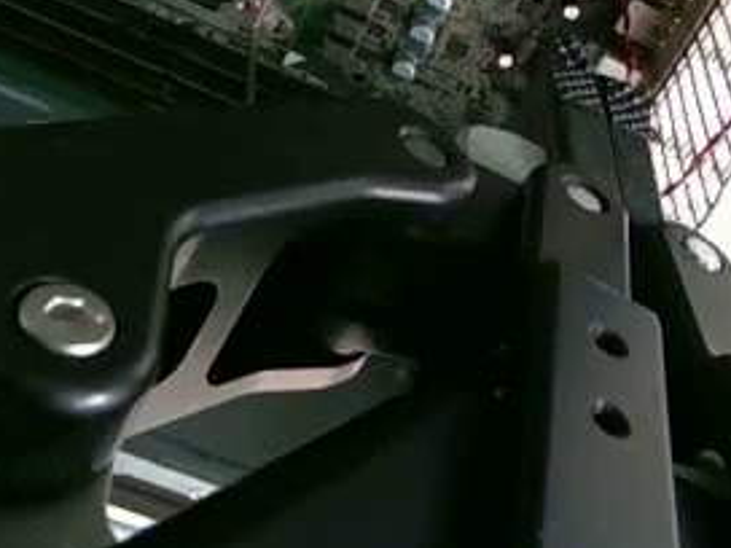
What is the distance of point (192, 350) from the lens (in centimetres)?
9.8

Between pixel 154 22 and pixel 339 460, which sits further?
pixel 154 22

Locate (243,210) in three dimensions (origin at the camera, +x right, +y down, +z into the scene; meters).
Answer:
(-0.010, -0.006, 0.094)

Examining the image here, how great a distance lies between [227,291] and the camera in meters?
0.098

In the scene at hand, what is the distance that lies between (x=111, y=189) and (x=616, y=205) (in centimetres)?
5.8

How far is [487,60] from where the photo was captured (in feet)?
1.192

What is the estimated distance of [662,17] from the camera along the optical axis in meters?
0.329

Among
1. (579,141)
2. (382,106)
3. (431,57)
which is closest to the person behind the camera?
(382,106)

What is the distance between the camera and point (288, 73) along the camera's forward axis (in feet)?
1.236

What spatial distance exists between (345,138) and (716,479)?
0.048 metres

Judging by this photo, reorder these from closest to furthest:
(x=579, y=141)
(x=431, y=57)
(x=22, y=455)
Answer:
1. (x=22, y=455)
2. (x=579, y=141)
3. (x=431, y=57)

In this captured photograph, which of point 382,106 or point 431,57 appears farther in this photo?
point 431,57

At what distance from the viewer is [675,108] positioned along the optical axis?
296 mm

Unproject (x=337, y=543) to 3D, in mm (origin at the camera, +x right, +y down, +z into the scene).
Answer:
(-2, 18, 72)

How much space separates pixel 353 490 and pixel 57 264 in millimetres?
27

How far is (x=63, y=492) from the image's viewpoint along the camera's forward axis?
7.6 cm

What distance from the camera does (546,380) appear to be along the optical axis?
8.4 centimetres

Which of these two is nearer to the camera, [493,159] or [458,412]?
[458,412]

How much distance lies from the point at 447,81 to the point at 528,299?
0.284 m

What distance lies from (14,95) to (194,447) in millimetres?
163

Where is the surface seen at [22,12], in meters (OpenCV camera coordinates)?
(-0.117, -0.090, 0.375)

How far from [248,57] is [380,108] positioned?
0.863 feet

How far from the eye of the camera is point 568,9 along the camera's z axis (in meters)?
0.336
